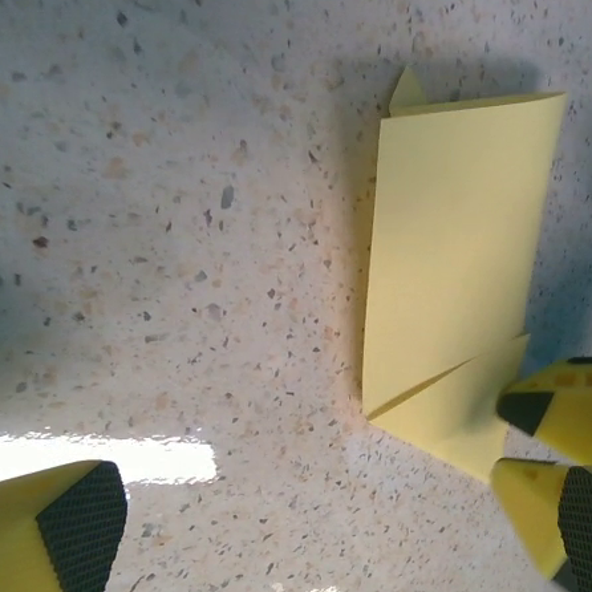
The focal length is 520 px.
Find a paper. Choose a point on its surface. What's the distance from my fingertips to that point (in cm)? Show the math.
Where the fingertips would meet: pixel (341, 487), depth ≈ 9.3 cm
Paper: pixel (462, 178), depth ≈ 16.6 cm
Forward = object depth − fingertip depth = 16.6 − 9.3 = 7.3 cm
Right of the fingertips ≈ 4.0 cm
Down from the fingertips ≈ -7.3 cm
Straight-line distance = √(forward² + right² + down²) = √(7.3² + 4.0² + (-7.3)²) = 11.1 cm
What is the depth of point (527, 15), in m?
0.175
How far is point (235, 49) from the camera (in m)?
0.114
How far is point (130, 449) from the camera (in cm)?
12.6
